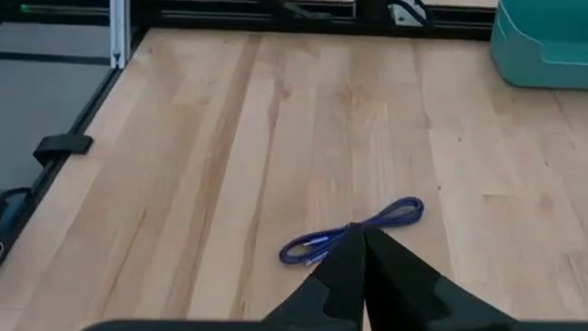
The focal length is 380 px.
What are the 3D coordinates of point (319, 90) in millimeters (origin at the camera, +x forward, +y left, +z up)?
(517, -36, 100)

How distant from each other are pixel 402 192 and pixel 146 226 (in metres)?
0.262

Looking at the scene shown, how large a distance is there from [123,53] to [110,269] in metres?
0.340

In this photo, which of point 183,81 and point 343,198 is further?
point 183,81

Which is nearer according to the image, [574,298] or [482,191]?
[574,298]

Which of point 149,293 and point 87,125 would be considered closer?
point 149,293

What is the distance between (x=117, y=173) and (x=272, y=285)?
8.77 inches

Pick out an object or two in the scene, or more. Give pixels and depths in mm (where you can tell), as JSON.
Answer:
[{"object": "blue-purple cable", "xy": [384, 219]}, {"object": "teal tray", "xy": [576, 34], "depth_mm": 558}]

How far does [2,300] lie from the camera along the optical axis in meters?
0.349

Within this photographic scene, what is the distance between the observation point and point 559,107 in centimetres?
47.4

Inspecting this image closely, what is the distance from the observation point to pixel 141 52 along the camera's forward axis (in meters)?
0.599

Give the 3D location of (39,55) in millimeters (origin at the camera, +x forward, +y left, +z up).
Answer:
(2085, 1301, 560)

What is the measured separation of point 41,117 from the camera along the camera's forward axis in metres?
1.750

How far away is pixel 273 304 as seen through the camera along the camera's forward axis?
329 mm

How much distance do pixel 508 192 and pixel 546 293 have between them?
0.113 metres

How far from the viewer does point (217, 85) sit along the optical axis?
1.755 feet

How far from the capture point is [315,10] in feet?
2.056

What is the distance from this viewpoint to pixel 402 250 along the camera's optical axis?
8.7cm
